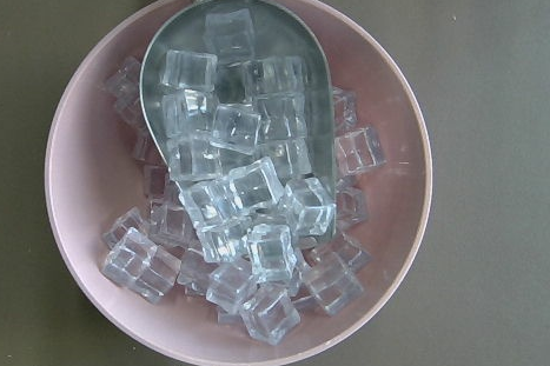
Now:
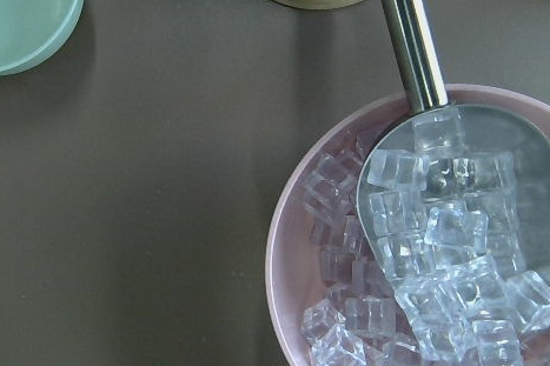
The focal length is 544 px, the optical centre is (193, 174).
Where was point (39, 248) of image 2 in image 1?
out of view
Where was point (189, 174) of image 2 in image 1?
[26, 86]
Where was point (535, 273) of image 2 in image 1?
[316, 179]
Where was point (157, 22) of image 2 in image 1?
out of view
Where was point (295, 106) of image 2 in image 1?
hidden
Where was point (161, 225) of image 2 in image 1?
out of view
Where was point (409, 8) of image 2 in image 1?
out of view
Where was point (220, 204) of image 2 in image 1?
hidden
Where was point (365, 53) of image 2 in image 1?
out of view
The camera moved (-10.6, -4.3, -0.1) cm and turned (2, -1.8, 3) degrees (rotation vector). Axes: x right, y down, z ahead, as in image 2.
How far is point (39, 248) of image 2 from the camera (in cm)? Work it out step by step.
Same point in image 1: out of view, so can't triangulate
Depth by eye ≈ 40.1 cm
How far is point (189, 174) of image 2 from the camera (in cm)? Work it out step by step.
Same point in image 1: (26, 86)
Lens distortion: small
With the camera's turn undone = (26, 86) rotated by (-2, 1.8, -3) degrees = (41, 114)
Disparity in x = 41 − 189 = -148 px
Pixels from centre = 41 − 193 = -152 px
Depth = (focal length × move right − pixels from centre × move ahead) ÷ disparity = (544 × (-10.6) − (-152) × (-0.1)) ÷ (-148) = (-5766.4 − 15.2) ÷ (-148) = -5781.6 ÷ (-148) = 39.1 cm
